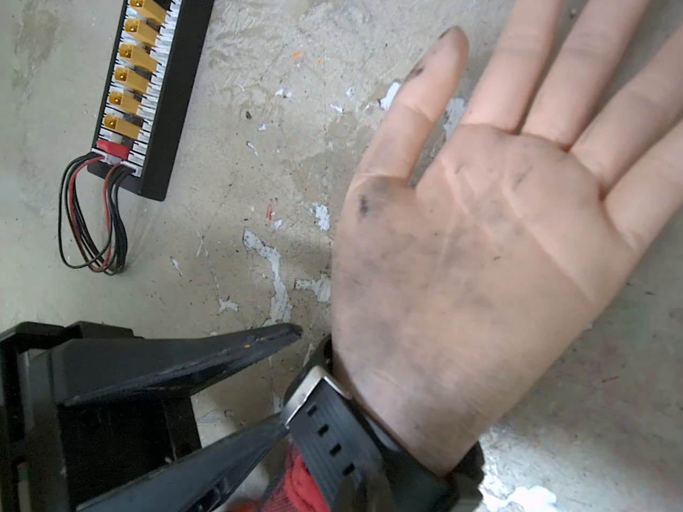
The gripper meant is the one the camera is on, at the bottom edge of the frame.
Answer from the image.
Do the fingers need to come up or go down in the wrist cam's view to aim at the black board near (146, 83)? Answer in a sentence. For the fingers to point right at the black board near (146, 83), the wrist-cam view says move up.
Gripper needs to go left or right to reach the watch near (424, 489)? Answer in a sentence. The lateral correction needed for the watch near (424, 489) is to the right.
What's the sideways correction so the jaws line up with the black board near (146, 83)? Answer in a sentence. The lateral offset of the black board near (146, 83) from the gripper fingertips is 14 cm left.
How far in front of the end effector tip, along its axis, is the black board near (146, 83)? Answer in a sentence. The black board near (146, 83) lies ahead of the gripper tips, along the gripper axis, by 20 cm.
